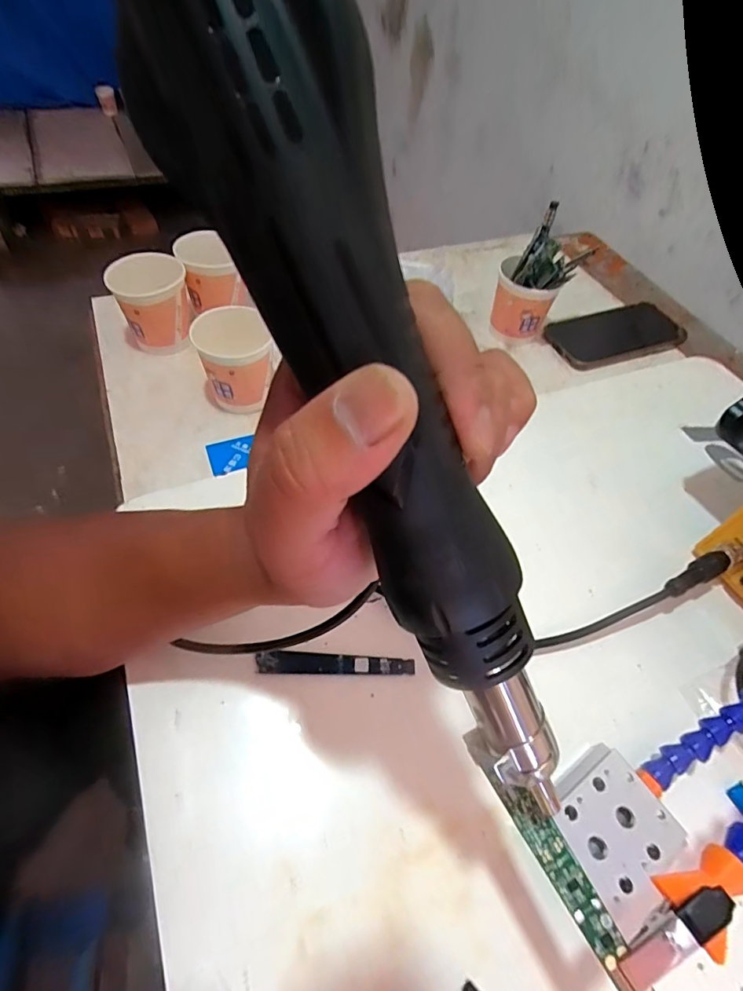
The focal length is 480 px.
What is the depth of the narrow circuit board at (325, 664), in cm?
30.9
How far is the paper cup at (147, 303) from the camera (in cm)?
47.8
